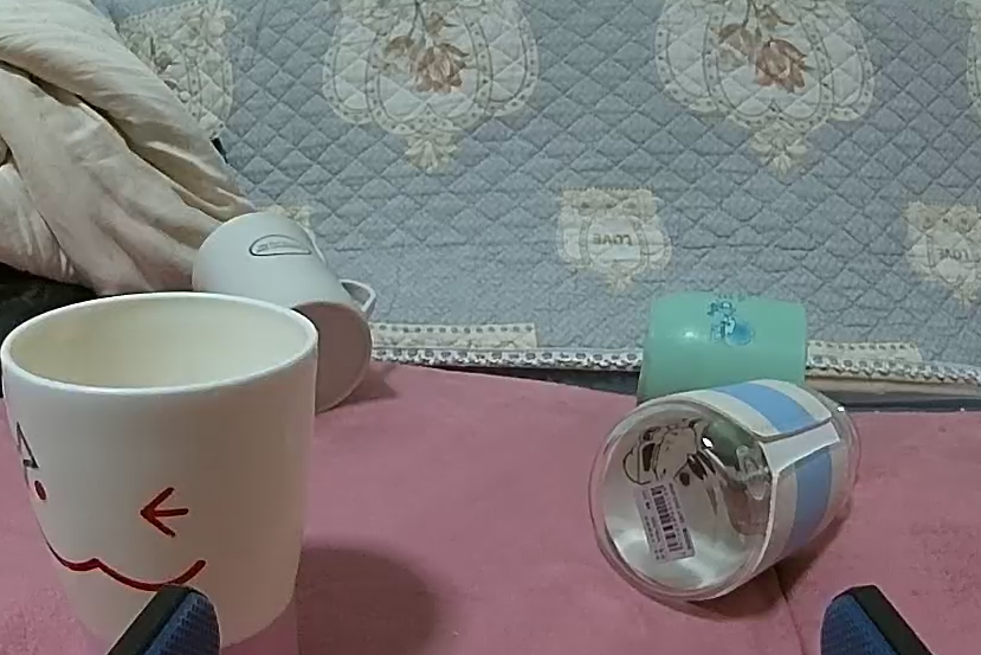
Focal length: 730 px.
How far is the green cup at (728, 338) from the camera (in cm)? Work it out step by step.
Physical span ≈ 9.1 cm
Edge pixels: (642, 348), (806, 331)
Span in pixels = √((806 - 642)² + (348 - 331)²) = 165 px
Depth = focal length · physical span / span in pixels = 730 · 9.1 / 165 = 40.3 cm
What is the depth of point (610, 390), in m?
0.501
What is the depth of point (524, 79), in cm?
57.7
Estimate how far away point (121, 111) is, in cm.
41.9
